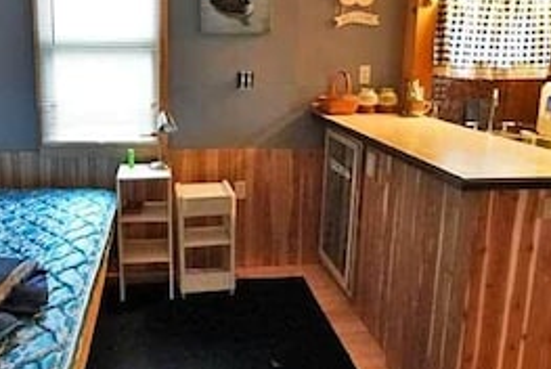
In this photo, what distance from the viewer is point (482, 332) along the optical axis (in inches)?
76.6

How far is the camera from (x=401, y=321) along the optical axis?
2.35 m

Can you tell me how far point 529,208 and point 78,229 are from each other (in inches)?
73.2

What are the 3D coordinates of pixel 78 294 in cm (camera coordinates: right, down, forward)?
(-73, 39, 176)

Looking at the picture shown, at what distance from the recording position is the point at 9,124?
280 cm

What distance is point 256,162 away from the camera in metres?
3.24

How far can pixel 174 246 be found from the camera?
117 inches

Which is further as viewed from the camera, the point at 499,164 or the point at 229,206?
the point at 229,206

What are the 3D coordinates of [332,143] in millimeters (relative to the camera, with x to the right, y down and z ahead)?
(319, -278, 3147)

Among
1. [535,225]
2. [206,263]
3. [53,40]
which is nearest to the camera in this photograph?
[535,225]

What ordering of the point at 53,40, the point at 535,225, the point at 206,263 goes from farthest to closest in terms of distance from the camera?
1. the point at 206,263
2. the point at 53,40
3. the point at 535,225

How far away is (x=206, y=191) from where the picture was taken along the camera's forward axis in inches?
117

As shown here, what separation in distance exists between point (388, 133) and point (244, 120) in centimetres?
97

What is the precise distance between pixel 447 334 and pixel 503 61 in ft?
6.64

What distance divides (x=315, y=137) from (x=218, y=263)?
1.04 m

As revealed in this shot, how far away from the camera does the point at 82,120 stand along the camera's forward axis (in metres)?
2.92

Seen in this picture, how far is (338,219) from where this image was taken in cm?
311

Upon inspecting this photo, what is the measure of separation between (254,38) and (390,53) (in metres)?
0.92

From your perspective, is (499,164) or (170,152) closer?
(499,164)

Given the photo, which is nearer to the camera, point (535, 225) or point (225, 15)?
point (535, 225)

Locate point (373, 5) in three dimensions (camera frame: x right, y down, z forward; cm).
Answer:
(60, -117, 317)

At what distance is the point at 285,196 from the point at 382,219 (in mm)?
953

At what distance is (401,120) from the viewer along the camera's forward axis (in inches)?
118
